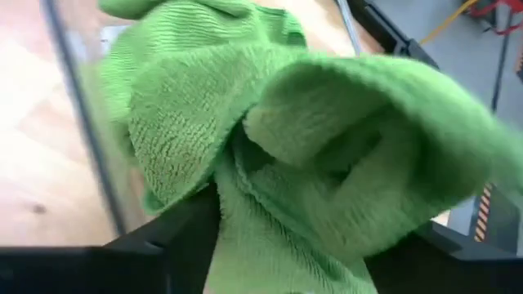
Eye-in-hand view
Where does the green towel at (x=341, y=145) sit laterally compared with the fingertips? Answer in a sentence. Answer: Measured sideways from the fingers, the position of the green towel is 0.4 inches to the right.
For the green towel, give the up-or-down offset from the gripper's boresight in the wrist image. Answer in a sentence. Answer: From the hand camera's perspective, the green towel is offset from the gripper centerline by 1.2 inches up.
